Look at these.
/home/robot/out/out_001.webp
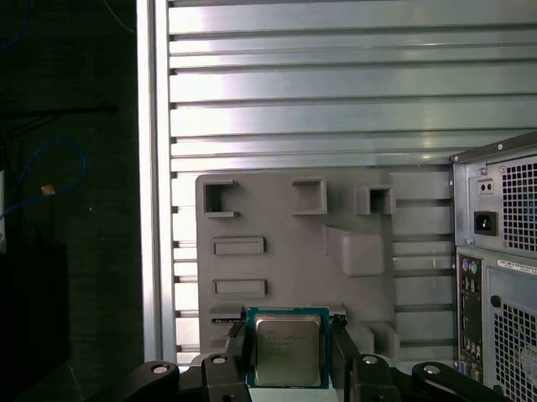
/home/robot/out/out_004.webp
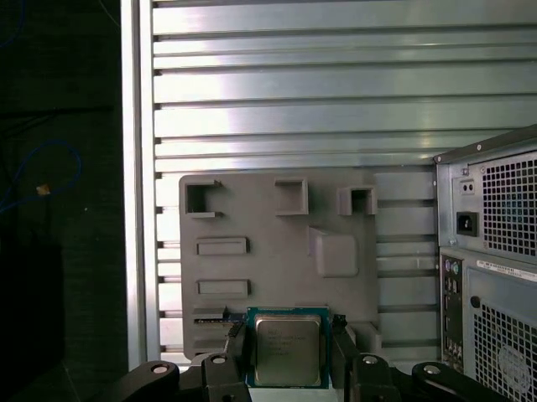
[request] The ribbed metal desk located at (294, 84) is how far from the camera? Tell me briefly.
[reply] 38.1 cm from the camera.
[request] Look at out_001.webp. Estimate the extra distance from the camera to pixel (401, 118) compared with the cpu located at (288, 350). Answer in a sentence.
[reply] It's 23.6 cm deeper.
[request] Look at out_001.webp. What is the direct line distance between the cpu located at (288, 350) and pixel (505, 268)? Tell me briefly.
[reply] About 24.6 cm, straight-line.
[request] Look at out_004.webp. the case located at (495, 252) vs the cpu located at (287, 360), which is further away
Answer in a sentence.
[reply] I think the case.
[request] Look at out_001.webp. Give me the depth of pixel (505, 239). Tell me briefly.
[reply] Maybe 30.6 cm.
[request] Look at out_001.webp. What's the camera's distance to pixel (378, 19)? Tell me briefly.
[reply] About 37.8 cm.
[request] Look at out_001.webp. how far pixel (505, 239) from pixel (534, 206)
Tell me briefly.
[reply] Estimated: 4.7 cm.
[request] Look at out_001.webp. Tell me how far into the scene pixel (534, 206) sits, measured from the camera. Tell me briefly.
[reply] About 27.1 cm.
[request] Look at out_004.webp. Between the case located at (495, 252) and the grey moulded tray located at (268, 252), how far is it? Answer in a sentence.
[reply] My estimate is 21.7 cm.
